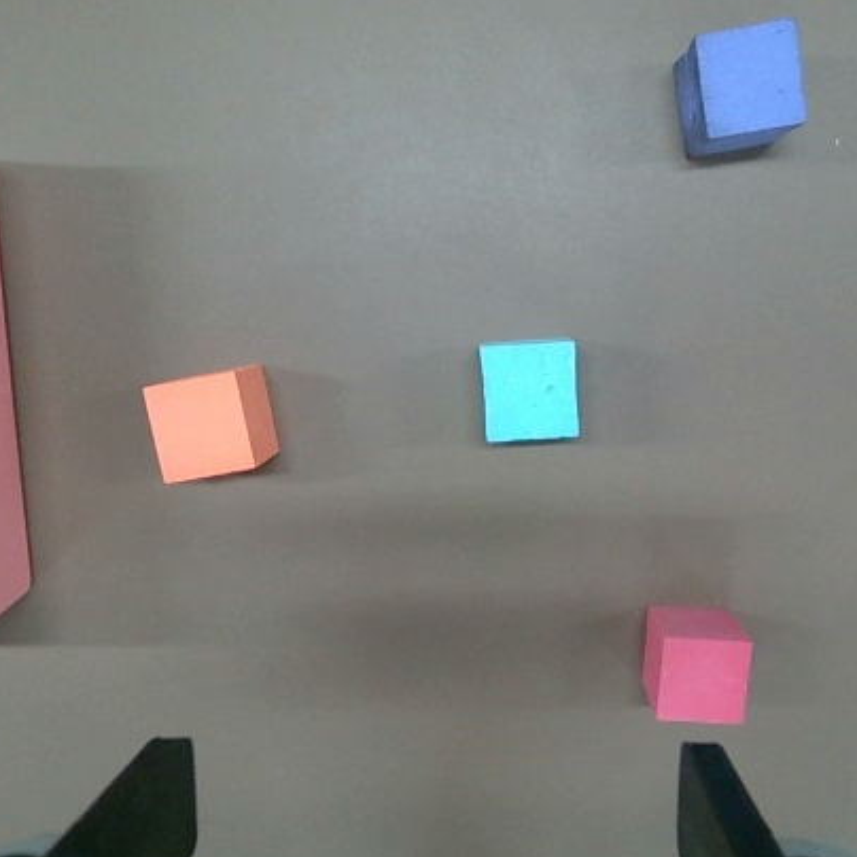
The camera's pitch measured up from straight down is 10°.
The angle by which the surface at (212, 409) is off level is 3°.
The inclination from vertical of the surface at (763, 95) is 86°.
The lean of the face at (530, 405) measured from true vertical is 89°.
